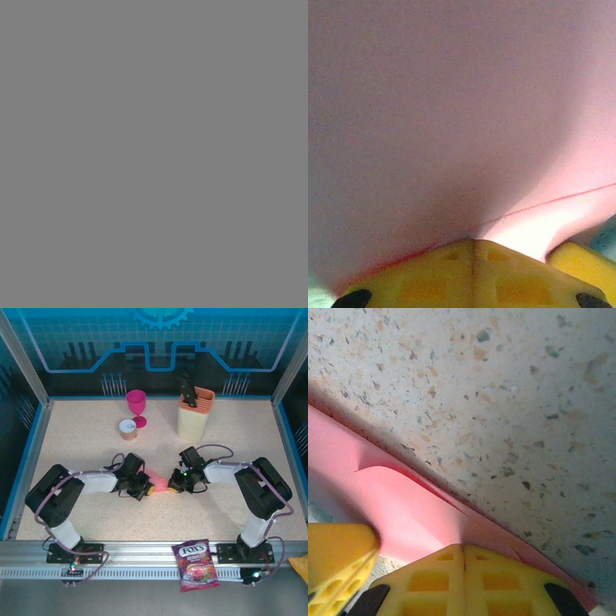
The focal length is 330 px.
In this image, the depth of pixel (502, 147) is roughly 67 mm.
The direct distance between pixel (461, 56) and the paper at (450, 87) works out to 5 mm.
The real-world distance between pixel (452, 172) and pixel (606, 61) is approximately 37 mm.
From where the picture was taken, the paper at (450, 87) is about 49 mm away.
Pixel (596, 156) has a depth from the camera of 94 mm.
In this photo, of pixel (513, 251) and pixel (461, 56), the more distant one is pixel (513, 251).
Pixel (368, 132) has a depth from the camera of 47 mm.
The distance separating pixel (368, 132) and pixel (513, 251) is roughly 52 mm.
